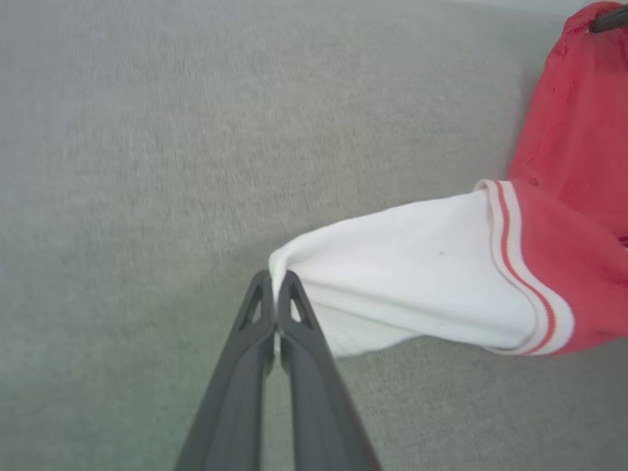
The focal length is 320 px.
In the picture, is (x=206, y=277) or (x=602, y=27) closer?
(x=206, y=277)

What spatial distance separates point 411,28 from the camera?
28.5 cm

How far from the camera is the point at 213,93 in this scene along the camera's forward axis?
0.20 m

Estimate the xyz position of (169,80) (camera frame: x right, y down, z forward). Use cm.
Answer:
(-9.6, -10.4, 20.4)

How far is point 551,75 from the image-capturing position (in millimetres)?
251

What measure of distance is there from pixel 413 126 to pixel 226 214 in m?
0.14

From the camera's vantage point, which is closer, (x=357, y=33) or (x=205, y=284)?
(x=205, y=284)

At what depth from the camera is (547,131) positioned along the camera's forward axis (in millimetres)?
227

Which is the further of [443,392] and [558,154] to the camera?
[558,154]

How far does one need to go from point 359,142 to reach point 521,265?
0.11 m

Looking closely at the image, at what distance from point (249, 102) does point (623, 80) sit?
0.29m

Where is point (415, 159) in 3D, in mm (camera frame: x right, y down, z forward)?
(64, -48, 212)

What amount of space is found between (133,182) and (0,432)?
4.95 inches

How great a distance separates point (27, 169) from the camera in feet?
0.52

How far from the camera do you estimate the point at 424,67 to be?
25.6 centimetres

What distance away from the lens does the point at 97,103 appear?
185mm

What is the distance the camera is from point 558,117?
9.20 inches

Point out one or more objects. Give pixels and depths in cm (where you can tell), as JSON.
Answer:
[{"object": "white sleeve", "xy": [400, 275]}, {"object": "table", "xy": [61, 197], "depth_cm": 15.6}]
